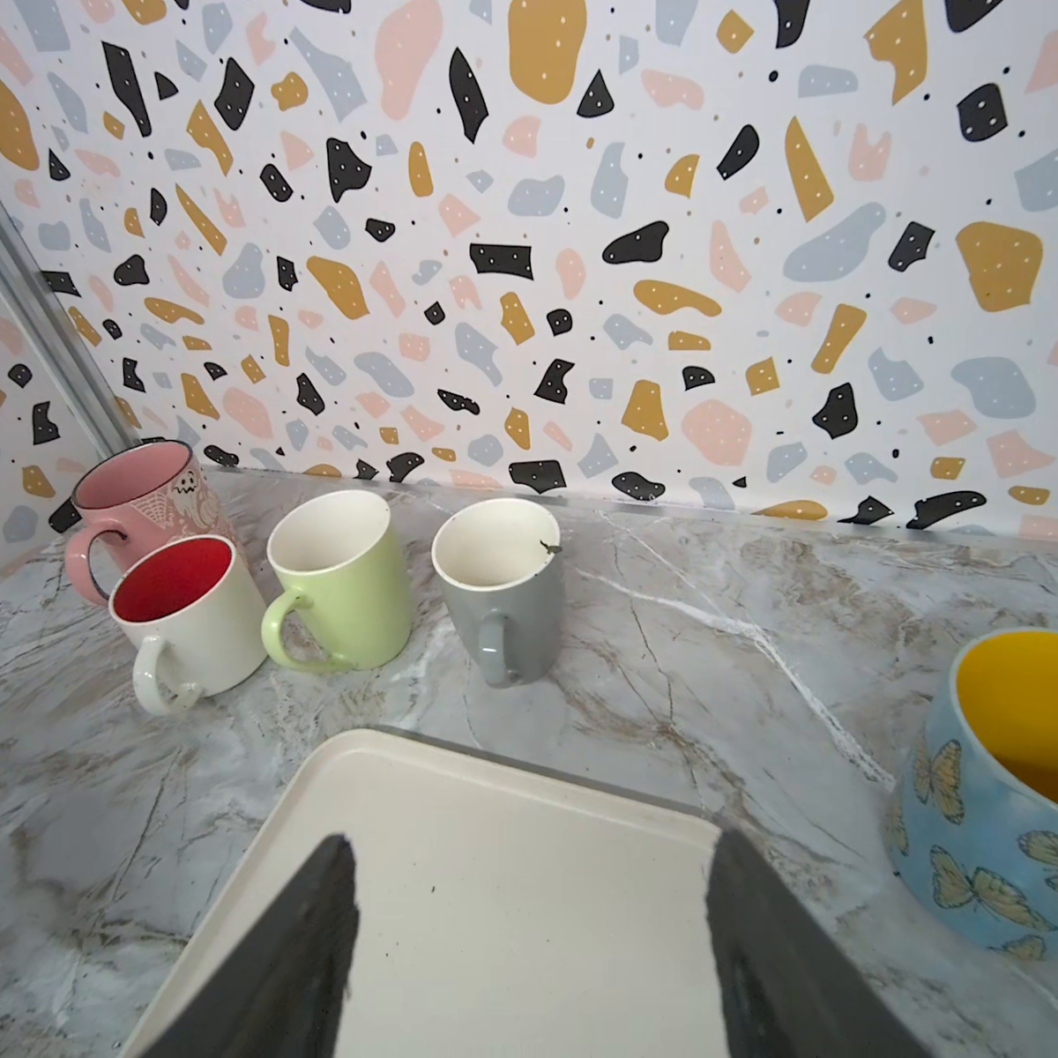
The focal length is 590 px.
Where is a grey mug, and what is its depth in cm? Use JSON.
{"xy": [495, 541], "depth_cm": 40.2}
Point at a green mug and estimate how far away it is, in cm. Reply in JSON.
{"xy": [343, 589], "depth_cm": 37.7}
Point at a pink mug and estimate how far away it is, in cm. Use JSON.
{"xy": [149, 501], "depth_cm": 43.4}
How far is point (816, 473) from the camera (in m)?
0.502
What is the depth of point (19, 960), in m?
0.319
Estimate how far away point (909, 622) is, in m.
0.408
